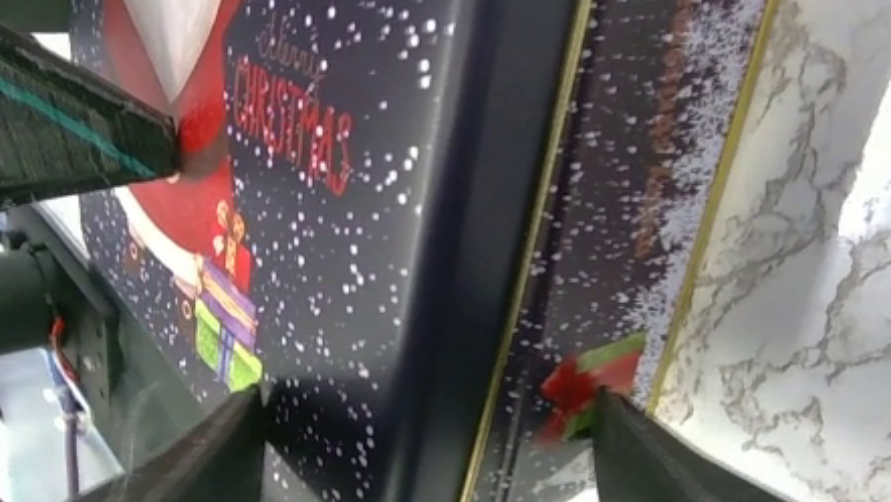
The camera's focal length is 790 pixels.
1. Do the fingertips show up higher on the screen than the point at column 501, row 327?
no
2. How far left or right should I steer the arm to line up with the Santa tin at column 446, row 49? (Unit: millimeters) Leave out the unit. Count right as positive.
3
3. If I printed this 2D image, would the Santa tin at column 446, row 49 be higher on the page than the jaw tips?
yes
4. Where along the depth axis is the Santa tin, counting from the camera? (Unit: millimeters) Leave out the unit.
94
